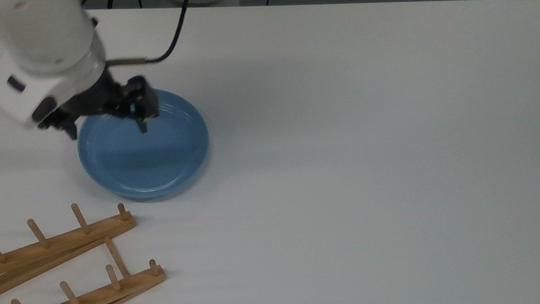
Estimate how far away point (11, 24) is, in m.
0.53
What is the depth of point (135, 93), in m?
0.73
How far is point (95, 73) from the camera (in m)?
0.65
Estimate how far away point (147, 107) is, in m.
0.76
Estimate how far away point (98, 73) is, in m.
0.66
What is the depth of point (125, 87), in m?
0.74
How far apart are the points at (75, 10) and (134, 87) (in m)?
0.17
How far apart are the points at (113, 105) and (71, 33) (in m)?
0.18
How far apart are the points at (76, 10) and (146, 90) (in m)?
0.18
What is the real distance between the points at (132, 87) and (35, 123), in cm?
13.9
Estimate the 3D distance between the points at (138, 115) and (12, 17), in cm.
26.5
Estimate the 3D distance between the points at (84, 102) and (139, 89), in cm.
7.5
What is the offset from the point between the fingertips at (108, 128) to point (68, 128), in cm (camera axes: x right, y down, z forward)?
-4.4, 0.5, -3.5
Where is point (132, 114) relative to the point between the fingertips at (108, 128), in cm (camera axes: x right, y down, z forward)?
4.3, -0.8, -5.8
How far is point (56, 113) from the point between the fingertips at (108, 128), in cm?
7.3
